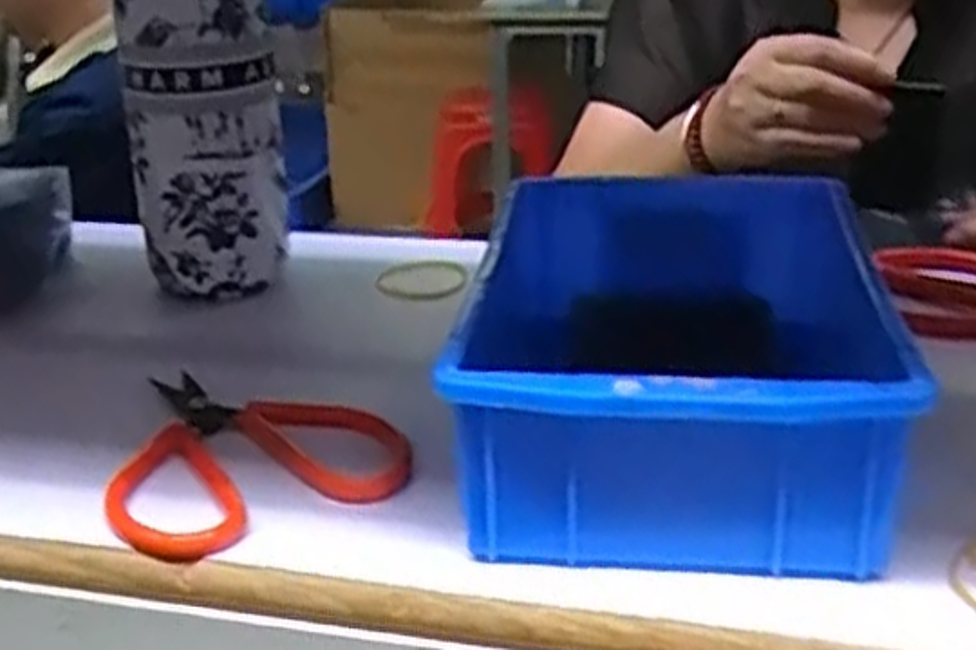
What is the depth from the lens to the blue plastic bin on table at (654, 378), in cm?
42.2
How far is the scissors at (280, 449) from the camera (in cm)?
43.1
